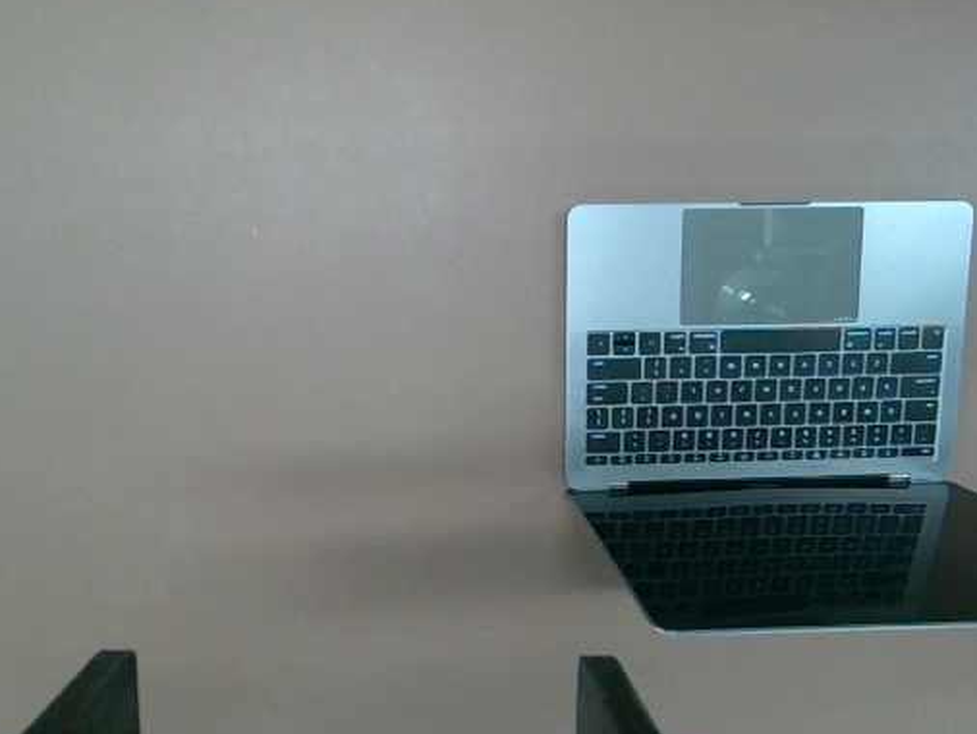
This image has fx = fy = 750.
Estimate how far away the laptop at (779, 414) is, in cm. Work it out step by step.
True size ≈ 30.2 cm
Opposite edges: (566, 417), (956, 413)
Apparent size = √((956 − 566)² + (417 − 413)²) = 390 px
Distance = focal length × true size / apparent size = 750 × 30.2 / 390 = 58.1 cm
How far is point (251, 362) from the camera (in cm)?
54.9
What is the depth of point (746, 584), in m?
0.42
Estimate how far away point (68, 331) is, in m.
0.54
